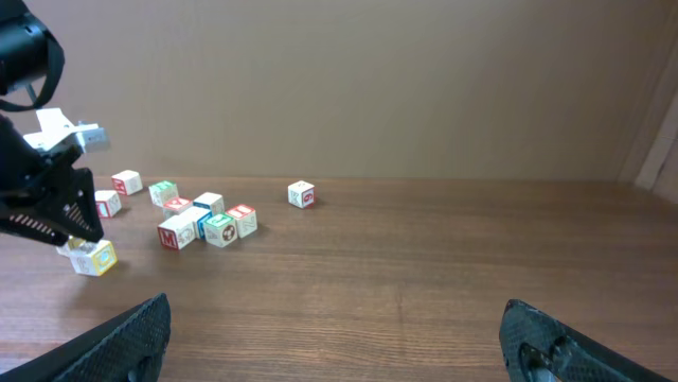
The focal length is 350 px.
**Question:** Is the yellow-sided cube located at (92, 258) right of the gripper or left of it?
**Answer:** left

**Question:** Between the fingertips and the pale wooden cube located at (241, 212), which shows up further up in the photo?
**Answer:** the pale wooden cube located at (241, 212)

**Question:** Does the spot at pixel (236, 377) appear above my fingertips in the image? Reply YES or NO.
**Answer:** NO

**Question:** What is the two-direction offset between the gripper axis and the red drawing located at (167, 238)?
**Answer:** 0.212 m to the left, 0.162 m down

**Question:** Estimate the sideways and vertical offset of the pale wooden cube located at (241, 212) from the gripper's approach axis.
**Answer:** 0.128 m to the left, 0.146 m down

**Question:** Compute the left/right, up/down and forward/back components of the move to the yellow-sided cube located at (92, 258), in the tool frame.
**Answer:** 0.269 m to the left, 0.153 m down, 0.236 m forward

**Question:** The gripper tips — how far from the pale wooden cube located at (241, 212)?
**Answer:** 0.383 m

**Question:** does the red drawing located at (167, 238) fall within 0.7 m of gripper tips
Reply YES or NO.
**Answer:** YES

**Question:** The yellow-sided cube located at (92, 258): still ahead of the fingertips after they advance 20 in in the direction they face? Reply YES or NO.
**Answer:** NO

